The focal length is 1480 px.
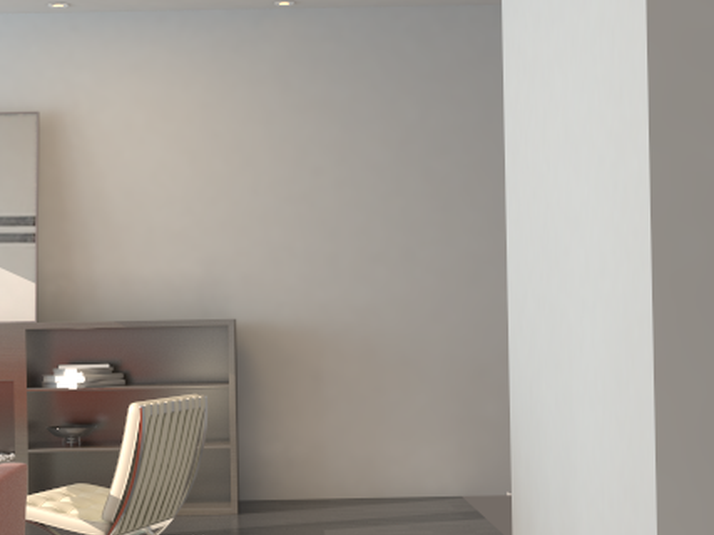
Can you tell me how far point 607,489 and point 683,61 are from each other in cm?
127

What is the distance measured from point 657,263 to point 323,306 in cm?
577

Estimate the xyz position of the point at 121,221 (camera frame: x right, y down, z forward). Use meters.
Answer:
(-1.51, -0.29, 9.44)

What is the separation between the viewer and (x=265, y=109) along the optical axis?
9.52 meters

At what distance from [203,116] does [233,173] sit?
412 millimetres

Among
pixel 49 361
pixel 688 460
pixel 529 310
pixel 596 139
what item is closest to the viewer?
pixel 688 460

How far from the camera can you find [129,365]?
30.4 ft

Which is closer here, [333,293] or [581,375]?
[581,375]

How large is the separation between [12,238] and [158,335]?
1087 mm

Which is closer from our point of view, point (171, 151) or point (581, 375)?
point (581, 375)

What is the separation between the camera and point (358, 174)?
9.54m

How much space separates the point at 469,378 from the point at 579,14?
5127 mm

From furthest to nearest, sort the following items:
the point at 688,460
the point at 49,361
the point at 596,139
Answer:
the point at 49,361 → the point at 596,139 → the point at 688,460

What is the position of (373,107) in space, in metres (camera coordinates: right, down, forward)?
(0.10, -1.02, 9.56)

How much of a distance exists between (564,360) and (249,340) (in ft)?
15.5

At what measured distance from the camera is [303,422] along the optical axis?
31.1 feet

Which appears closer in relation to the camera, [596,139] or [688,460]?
[688,460]

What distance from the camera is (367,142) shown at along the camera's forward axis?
9.55m

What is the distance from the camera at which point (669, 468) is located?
150 inches

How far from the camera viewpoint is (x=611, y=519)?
4.30 m

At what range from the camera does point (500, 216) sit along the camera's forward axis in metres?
9.59

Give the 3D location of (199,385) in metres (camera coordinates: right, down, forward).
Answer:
(-0.94, 0.70, 8.77)

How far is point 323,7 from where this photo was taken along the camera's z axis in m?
9.55
